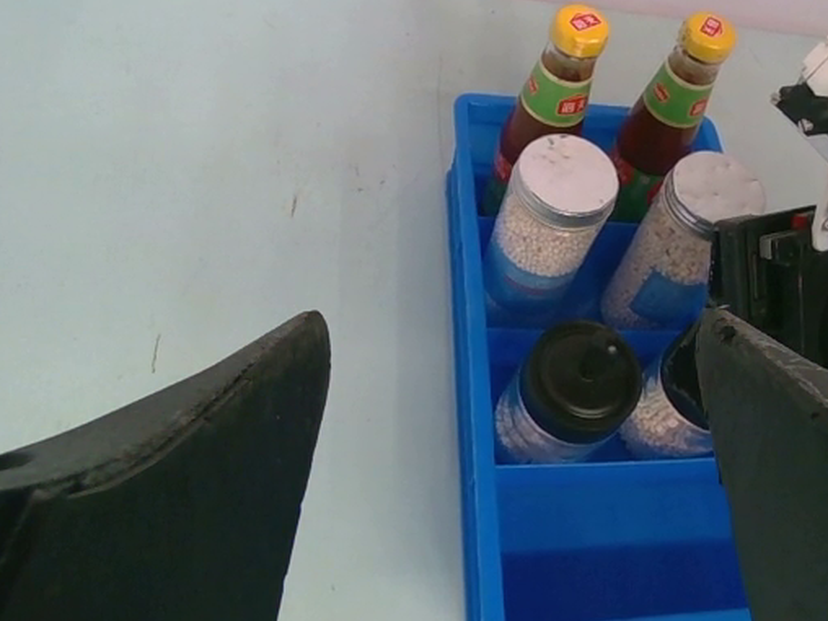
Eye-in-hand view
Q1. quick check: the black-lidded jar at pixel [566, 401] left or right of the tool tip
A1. Right.

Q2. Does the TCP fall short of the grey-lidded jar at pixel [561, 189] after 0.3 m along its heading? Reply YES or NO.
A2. NO.

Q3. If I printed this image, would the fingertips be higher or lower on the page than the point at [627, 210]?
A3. Lower.

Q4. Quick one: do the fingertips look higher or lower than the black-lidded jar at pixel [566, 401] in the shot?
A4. Higher.

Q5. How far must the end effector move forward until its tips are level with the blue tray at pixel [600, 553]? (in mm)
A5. 44 mm.

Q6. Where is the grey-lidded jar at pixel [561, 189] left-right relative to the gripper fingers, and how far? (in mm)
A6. Right 24 mm.

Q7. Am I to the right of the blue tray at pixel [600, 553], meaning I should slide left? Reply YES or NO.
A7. NO.

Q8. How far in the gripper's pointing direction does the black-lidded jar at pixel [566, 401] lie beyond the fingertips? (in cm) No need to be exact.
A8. 8 cm.

